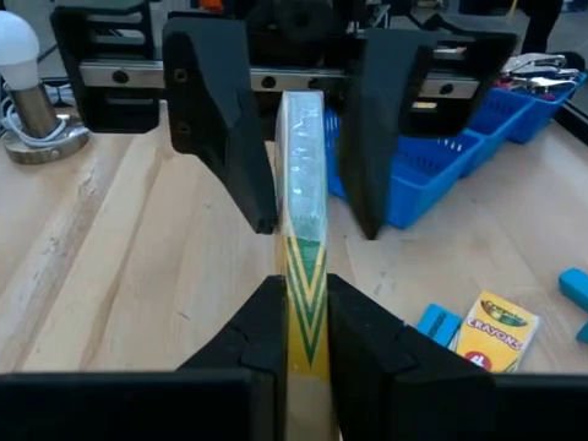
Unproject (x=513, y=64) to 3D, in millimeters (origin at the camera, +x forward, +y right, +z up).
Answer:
(464, 248, 177)

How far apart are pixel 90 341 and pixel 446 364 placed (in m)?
0.272

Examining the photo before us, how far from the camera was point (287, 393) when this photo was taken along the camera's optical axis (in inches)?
3.18

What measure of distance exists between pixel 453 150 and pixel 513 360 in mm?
212

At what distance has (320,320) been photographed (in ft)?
0.291

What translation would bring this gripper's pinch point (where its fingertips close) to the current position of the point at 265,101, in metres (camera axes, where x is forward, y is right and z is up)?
(0.068, -0.015, 0.073)

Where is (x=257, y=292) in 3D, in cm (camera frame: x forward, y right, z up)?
(9.2, -0.9, -1.7)

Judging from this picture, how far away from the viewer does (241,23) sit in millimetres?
138

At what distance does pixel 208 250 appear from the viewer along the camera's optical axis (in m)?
0.338

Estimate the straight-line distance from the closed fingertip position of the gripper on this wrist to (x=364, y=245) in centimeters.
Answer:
24.4

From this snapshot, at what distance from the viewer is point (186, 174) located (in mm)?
428

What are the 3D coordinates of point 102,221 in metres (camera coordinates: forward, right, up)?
(0.366, -0.185, -0.001)

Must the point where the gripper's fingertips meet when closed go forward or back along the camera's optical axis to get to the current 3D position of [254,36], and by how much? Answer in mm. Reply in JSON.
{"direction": "forward", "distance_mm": 50}

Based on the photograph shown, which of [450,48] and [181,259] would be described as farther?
[181,259]

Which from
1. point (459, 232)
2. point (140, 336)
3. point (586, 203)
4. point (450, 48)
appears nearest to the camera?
point (450, 48)

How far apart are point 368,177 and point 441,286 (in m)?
0.216

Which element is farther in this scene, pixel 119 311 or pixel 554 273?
pixel 554 273

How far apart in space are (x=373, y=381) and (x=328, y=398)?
2.1 cm

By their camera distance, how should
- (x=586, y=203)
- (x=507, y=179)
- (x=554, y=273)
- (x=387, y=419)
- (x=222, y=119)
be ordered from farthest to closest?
(x=507, y=179) > (x=586, y=203) > (x=554, y=273) > (x=222, y=119) > (x=387, y=419)

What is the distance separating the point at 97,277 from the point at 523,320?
0.318m

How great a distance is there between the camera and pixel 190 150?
0.170m

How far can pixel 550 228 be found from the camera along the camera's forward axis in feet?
1.202

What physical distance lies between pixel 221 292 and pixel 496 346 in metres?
0.191

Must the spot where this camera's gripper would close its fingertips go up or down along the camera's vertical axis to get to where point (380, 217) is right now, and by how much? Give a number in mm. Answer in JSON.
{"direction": "up", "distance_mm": 20}

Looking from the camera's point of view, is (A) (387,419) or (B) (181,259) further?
(B) (181,259)

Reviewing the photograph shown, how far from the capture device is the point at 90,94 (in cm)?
16.2

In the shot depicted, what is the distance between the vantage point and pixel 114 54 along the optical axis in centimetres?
15.8
